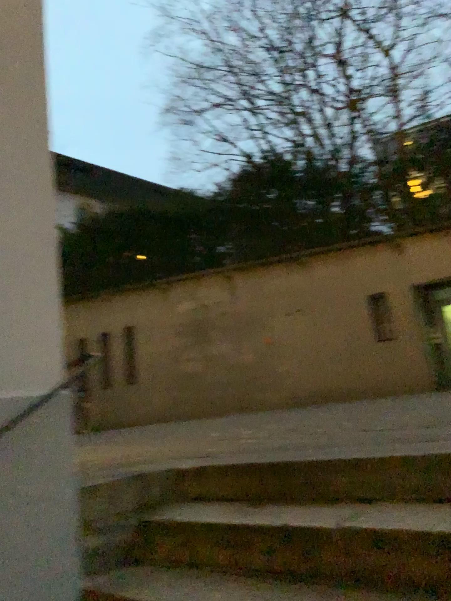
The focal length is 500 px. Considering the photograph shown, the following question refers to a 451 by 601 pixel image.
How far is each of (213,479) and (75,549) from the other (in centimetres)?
62

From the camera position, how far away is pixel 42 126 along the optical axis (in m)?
2.14

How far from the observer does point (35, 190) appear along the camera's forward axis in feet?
6.76

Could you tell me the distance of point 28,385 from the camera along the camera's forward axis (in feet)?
6.08

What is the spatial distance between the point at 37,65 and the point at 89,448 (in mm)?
1806

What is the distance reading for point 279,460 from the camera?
6.59 feet

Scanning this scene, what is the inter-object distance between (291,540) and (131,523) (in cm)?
64

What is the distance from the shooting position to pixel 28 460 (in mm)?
1851

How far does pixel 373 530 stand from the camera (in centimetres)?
154

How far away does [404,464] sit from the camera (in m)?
1.77

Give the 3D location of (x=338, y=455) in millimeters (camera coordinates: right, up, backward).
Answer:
(443, -629, -1955)

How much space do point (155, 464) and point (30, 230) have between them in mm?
1183

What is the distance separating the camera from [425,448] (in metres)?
1.78

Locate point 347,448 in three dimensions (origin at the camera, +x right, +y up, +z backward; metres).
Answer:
(0.52, -0.65, -2.11)

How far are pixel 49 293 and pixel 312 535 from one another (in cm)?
131

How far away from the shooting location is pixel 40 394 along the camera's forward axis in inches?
73.5

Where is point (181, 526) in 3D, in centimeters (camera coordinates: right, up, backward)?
(-18, -95, -206)
